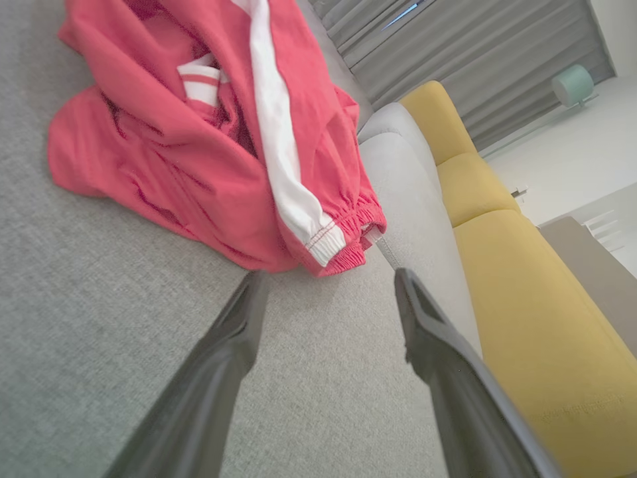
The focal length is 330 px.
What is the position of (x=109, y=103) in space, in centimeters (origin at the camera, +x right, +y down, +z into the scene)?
(-10.0, -6.5, 15.9)

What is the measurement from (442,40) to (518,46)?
0.693 metres

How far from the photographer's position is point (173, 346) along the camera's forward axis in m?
0.148

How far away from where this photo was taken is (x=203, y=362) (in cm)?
7.3

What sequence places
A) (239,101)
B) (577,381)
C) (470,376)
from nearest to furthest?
1. (470,376)
2. (239,101)
3. (577,381)

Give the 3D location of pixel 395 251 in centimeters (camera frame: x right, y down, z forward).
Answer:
(15.7, 2.6, 65.0)

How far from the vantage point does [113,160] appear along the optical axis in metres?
0.151

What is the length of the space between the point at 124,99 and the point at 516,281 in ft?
4.017

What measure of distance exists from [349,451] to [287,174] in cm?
17.6

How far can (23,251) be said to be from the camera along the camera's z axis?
0.121 meters

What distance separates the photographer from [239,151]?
0.516ft

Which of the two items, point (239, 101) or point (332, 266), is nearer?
point (239, 101)

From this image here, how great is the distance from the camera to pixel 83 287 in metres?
0.131

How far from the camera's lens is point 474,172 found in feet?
6.893

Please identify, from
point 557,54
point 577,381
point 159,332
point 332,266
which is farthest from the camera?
point 557,54

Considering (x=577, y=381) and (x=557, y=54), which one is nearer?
(x=577, y=381)

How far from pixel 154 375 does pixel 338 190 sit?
0.132 metres

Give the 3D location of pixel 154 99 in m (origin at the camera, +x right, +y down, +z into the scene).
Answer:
(-0.071, -0.061, 0.144)

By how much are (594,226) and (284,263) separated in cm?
206.1

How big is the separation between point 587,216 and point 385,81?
235.2cm

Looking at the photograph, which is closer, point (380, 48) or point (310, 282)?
point (310, 282)

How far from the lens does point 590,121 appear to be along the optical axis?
242.2cm

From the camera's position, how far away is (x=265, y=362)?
18.2cm
